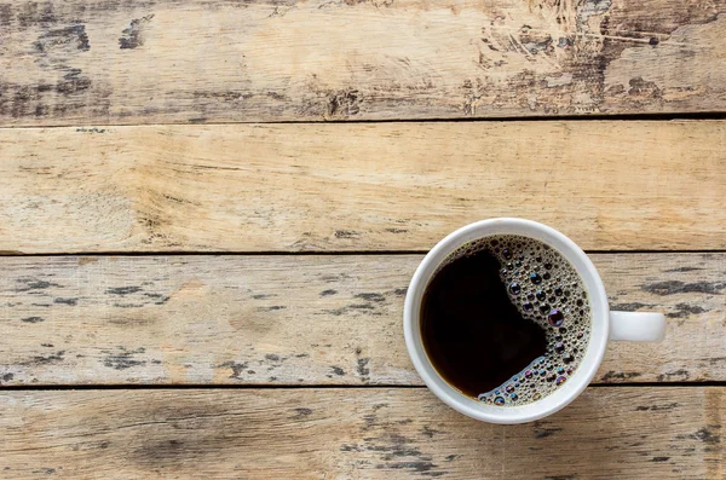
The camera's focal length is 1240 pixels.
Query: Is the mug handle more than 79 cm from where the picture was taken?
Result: No
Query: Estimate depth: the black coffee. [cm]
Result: 49.8
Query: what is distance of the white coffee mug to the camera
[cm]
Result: 48.1
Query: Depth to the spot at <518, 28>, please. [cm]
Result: 52.8
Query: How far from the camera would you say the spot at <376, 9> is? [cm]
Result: 52.9
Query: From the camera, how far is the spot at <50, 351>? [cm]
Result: 52.6
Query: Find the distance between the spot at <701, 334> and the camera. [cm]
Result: 52.0
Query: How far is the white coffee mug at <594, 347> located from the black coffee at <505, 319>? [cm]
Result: 3.8
